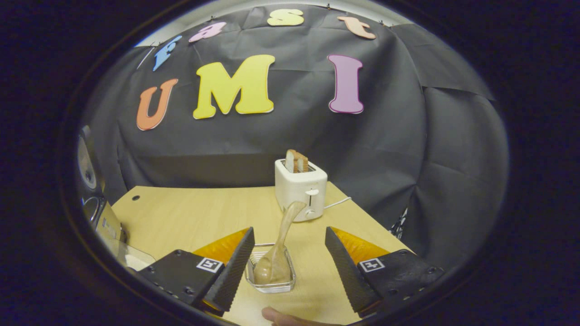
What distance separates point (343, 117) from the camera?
50.8 centimetres

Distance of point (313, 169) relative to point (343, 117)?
27.7 centimetres

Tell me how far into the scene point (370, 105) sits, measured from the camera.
47.1 centimetres

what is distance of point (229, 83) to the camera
44.8 centimetres

